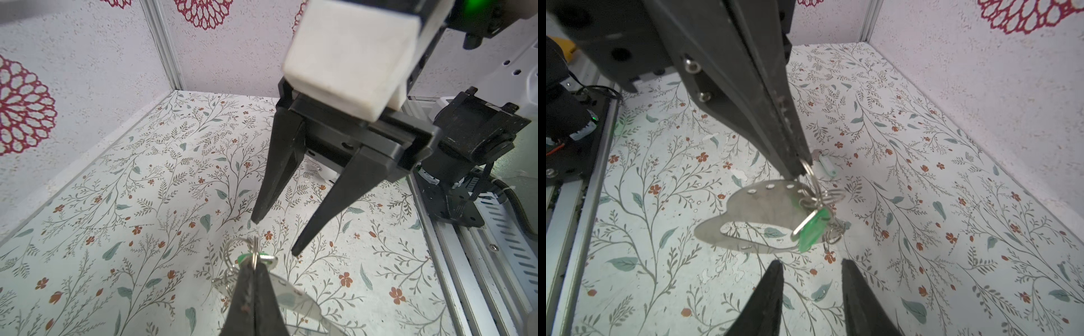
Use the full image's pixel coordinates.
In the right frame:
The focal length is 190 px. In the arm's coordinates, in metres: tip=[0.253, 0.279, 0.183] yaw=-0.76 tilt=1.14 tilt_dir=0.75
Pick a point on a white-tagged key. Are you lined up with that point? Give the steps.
White-tagged key: pixel (827, 164)
Spot straight below the gripper: (793, 301)
Offset right in the image ~ 0.052 m
Offset up in the image ~ 0.191 m
Image right, in the arm's axes = (cos(yaw), sin(yaw)) = (cos(-0.76), sin(-0.76)) = (0.725, -0.689)
Image up, in the arm's axes = (-sin(yaw), cos(yaw)) = (0.689, 0.725)
Move = offset right * image right + offset up * image up = 0.052 * (0.725, -0.689) + 0.191 * (0.689, 0.725) = (0.169, 0.103) m
New position = tip + move = (0.253, 0.279) + (0.169, 0.103) = (0.422, 0.382) m
Length of the move = sqrt(0.169**2 + 0.103**2) = 0.198 m
Lined up (within 0.02 m)? 0.198 >= 0.02, so no
